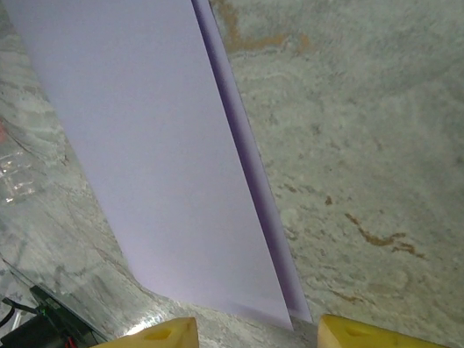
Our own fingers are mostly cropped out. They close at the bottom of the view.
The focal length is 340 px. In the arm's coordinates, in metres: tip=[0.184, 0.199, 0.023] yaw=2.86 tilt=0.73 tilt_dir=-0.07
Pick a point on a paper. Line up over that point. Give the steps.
Paper: pixel (120, 60)
Going straight down, the gripper lands at: (285, 305)
Error right in the image ≈ -0.056 m
Error up in the image ≈ 0.062 m
Image right, in the arm's axes = (cos(yaw), sin(yaw)) = (cos(2.86), sin(2.86)) = (-0.961, 0.278)
Image up, in the arm's axes = (-sin(yaw), cos(yaw)) = (-0.278, -0.961)
Move = error right · image right + error up · image up = -0.056 · (-0.961, 0.278) + 0.062 · (-0.278, -0.961) = (0.037, -0.075) m
New position = tip + move = (0.184, 0.199) + (0.037, -0.075) = (0.221, 0.124) m
Distance to move = √(0.037² + (-0.075)²) = 0.084 m
Lined up before moving (within 0.02 m)? 0.084 ≥ 0.02, so no
